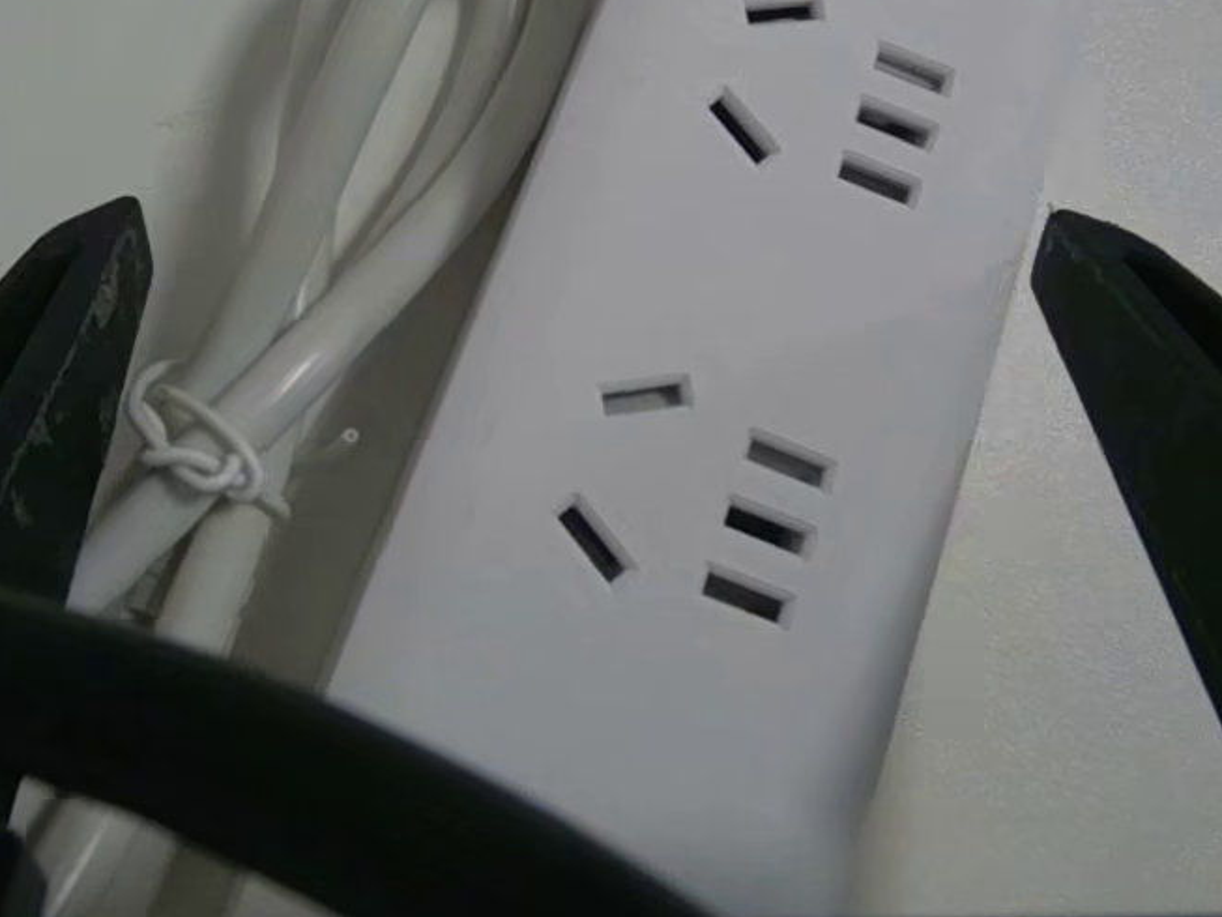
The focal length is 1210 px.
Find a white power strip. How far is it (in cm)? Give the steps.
Location: (728, 259)
Opposite edges: (541, 143), (1014, 273)
Size in pixels = √((1014 − 541)² + (273 − 143)²) = 491 px
Actual size ≈ 4.7 cm
Distance from the camera = focal length × actual size / size in pixels = 1210 × 4.7 / 491 = 11.6 cm
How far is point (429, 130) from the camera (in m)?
0.139
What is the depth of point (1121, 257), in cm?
11.2
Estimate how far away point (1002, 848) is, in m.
0.131
